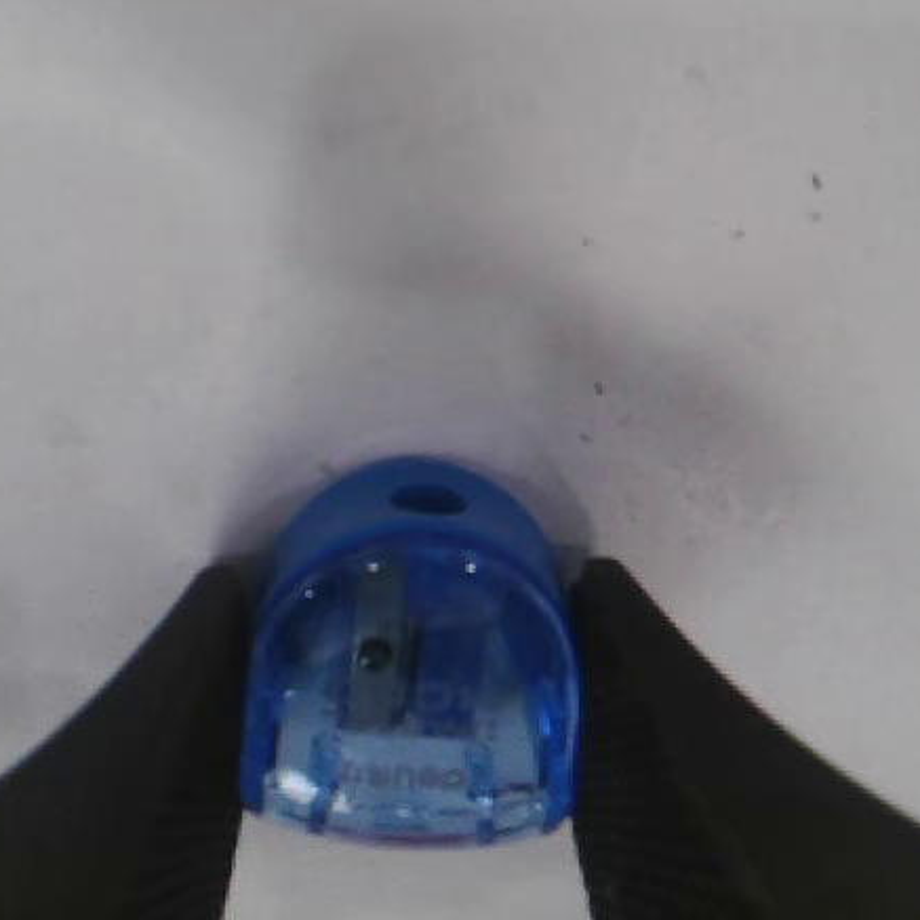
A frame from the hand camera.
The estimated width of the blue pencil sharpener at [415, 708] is 32 millimeters.
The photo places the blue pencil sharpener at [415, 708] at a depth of 106 millimeters.
